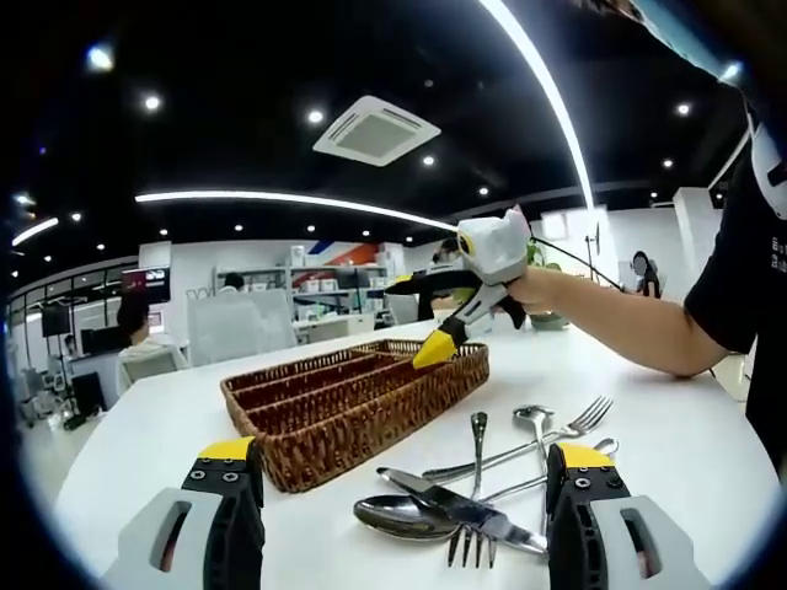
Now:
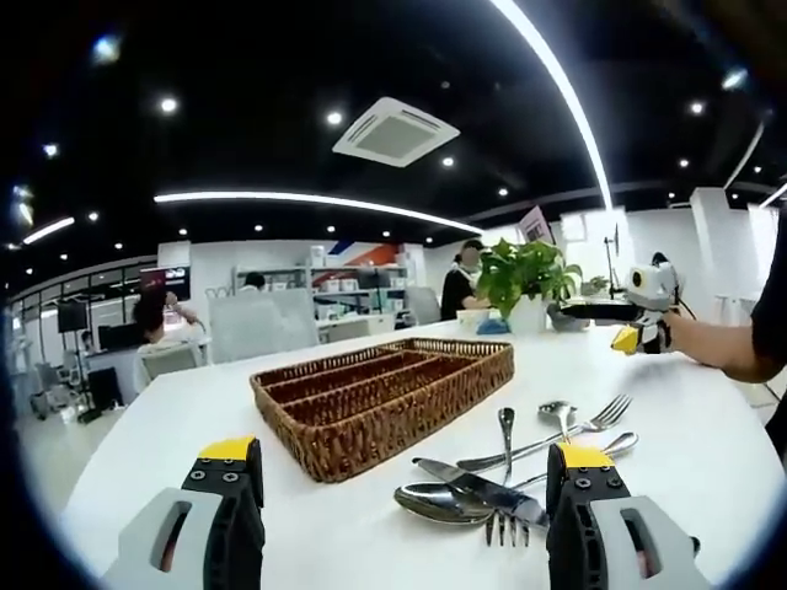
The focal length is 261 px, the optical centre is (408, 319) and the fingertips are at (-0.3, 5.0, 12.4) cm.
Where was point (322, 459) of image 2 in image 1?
[284, 468]
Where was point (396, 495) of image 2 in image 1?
[356, 509]
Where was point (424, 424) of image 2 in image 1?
[392, 431]
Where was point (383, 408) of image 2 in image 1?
[345, 415]
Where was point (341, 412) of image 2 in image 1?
[308, 418]
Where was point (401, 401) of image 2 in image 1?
[365, 407]
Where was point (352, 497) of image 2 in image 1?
[314, 508]
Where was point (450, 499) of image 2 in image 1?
[413, 513]
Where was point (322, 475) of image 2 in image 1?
[286, 484]
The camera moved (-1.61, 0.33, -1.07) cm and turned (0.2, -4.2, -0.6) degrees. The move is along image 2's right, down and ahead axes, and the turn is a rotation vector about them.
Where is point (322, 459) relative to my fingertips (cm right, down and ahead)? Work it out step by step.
Same point in image 1: (284, 468)
Lens distortion: too large to triangulate
Depth by eye ≈ 17.1 cm
Right of the camera ≈ -6.6 cm
Down from the camera ≈ 10.7 cm
From the fingertips = (right, down, depth) - fingertips = (-6.6, 10.7, 17.1) - (-0.3, 5.0, 12.4) = (-6.3, 5.7, 4.7) cm
If I closed now, would that point be between the fingertips? no
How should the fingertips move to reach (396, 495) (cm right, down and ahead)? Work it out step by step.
Same point in image 1: (356, 509)
Lens distortion: too large to triangulate
Depth by eye ≈ 13.7 cm
Right of the camera ≈ -0.8 cm
Down from the camera ≈ 11.2 cm
From the fingertips = (right, down, depth) - fingertips = (-0.8, 11.2, 13.7) - (-0.3, 5.0, 12.4) = (-0.5, 6.2, 1.3) cm
If I closed now, would that point be between the fingertips? no
